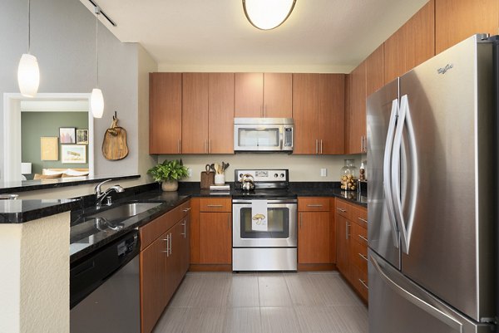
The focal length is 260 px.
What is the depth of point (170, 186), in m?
3.336
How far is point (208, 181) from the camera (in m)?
3.547
